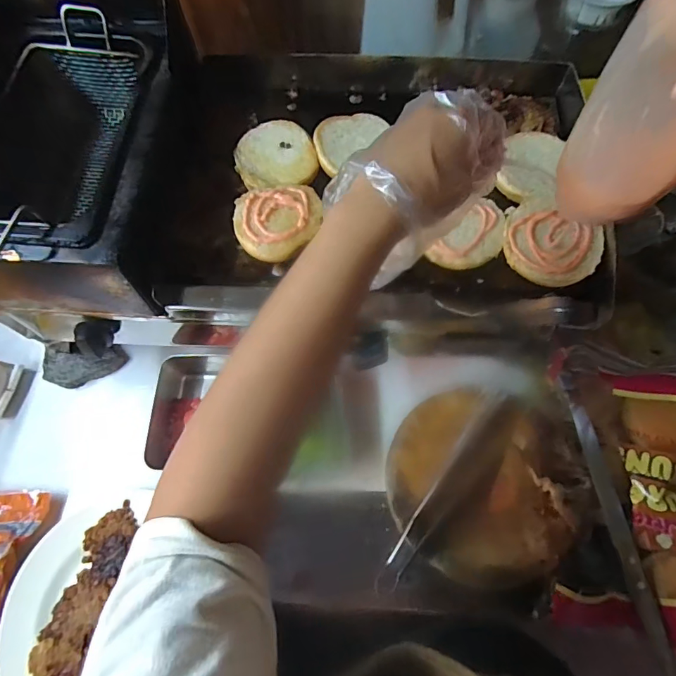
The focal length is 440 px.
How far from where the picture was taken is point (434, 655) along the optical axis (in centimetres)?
22.4

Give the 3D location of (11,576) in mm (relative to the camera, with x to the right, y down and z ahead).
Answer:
(-345, 252, 464)

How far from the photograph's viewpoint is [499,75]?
1.686ft

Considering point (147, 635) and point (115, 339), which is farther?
point (115, 339)

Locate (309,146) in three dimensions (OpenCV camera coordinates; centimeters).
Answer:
(-3.1, -20.9, 47.8)

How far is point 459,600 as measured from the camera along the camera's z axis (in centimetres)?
44.4

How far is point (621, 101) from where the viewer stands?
0.778ft

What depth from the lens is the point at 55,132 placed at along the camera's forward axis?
1.634ft

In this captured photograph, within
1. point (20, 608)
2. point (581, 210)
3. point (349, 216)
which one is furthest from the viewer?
point (20, 608)

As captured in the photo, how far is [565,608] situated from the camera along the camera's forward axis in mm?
423

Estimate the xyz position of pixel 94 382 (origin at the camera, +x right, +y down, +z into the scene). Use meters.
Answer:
(-0.318, 0.058, 0.572)

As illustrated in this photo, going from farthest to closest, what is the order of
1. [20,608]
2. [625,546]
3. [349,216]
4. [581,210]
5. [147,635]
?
[20,608] → [625,546] → [581,210] → [349,216] → [147,635]

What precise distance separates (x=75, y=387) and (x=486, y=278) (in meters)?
0.512

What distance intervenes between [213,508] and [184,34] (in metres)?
0.465

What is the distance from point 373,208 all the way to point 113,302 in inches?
11.49

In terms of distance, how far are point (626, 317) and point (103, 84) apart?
0.647 m

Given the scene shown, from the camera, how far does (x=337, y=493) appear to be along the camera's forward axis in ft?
1.671

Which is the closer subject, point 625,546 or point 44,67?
point 625,546

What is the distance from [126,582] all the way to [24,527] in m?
0.398

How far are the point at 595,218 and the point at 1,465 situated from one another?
675mm

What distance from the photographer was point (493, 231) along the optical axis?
0.426 meters

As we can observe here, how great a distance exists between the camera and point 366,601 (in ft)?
1.544

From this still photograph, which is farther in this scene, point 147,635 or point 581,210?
point 581,210
